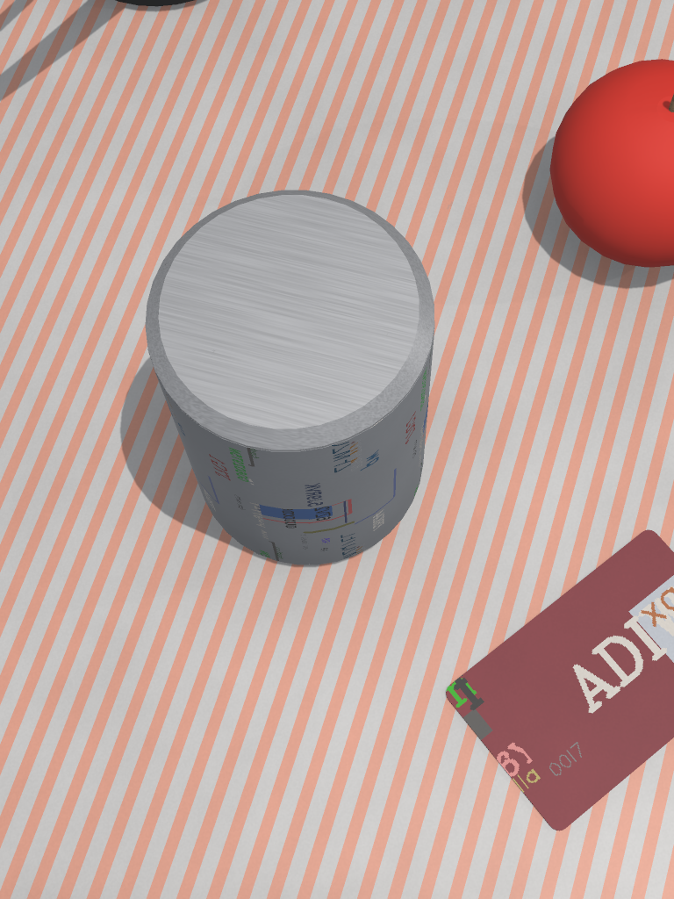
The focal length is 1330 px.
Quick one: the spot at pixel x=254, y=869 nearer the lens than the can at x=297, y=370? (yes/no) no
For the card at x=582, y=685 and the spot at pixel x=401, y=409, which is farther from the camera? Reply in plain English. Measured from the camera, the farther of the card at x=582, y=685 and the spot at pixel x=401, y=409 is the card at x=582, y=685.
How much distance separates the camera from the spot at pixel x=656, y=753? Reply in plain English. The spot at pixel x=656, y=753 has a depth from the camera of 400 mm.
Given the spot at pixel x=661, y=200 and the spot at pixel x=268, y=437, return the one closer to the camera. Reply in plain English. In this photo, of the spot at pixel x=661, y=200 and the spot at pixel x=268, y=437, the one closer to the camera is the spot at pixel x=268, y=437.
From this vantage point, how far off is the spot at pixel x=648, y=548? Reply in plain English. Relative to the camera, the spot at pixel x=648, y=548 sits at a depth of 422 mm.
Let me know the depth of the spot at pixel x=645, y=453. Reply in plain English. In camera coordinates, the spot at pixel x=645, y=453 has a depth of 435 mm.
